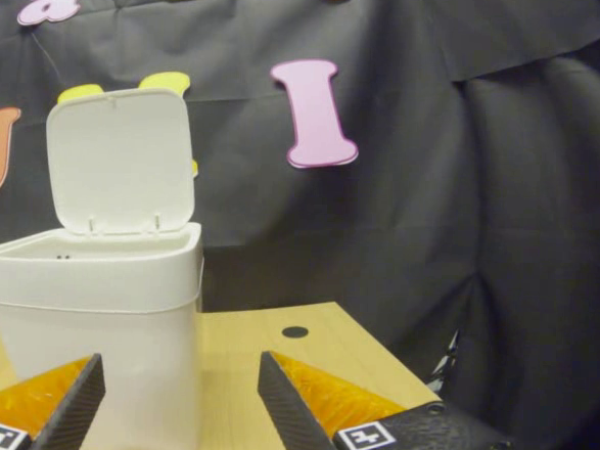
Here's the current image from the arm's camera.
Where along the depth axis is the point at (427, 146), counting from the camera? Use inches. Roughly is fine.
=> 31 inches.
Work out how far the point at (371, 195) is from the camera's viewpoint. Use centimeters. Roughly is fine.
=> About 78 centimeters.
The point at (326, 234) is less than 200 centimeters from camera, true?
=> Yes
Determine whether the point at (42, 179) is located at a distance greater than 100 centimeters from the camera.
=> No
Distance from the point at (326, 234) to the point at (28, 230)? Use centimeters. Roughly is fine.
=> The distance is about 75 centimeters.
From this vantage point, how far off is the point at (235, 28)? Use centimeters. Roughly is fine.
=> The camera is 70 centimeters from the point at (235, 28).
